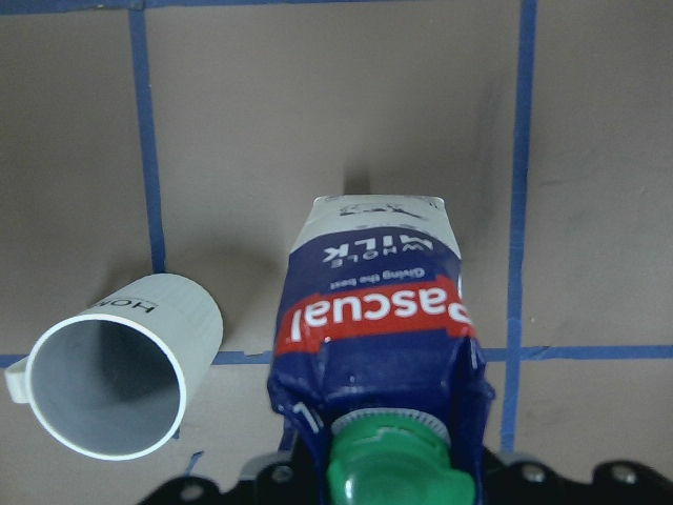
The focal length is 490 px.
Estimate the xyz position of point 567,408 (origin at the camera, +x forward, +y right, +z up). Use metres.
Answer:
(0.353, 0.165, -0.113)

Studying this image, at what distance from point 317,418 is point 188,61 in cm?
26.1

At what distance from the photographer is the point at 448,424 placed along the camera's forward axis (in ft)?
0.417

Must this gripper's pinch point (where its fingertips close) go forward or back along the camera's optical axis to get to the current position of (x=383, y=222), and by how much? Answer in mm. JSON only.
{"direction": "forward", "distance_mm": 25}

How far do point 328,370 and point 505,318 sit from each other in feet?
0.803

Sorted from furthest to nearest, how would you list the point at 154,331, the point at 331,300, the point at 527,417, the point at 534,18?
1. the point at 527,417
2. the point at 534,18
3. the point at 154,331
4. the point at 331,300

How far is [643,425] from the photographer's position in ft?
1.160

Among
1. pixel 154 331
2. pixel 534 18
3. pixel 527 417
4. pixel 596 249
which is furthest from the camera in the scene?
pixel 527 417

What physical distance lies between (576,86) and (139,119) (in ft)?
0.917

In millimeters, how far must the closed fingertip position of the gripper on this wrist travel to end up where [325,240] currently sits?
66

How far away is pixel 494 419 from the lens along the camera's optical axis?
355 millimetres

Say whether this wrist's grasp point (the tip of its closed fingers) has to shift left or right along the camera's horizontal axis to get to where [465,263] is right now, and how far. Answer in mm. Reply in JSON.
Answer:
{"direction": "right", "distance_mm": 74}

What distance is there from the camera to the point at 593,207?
1.059 ft

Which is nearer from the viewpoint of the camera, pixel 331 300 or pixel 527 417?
pixel 331 300

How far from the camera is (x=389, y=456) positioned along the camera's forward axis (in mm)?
113

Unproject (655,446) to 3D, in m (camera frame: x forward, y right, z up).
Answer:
(0.357, 0.233, -0.143)

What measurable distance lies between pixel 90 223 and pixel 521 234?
29.0cm

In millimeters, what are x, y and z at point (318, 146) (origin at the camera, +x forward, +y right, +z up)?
(318, -13, 69)

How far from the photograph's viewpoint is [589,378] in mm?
347

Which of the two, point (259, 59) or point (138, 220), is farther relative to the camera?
point (138, 220)

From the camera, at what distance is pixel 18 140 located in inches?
12.60

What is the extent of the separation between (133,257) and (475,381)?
0.276m

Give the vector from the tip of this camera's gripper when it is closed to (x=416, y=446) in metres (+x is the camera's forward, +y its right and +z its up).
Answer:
(-0.045, 0.007, 0.012)

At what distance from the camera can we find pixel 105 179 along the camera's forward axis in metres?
0.324

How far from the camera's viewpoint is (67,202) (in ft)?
1.076

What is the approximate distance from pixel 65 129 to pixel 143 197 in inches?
2.55
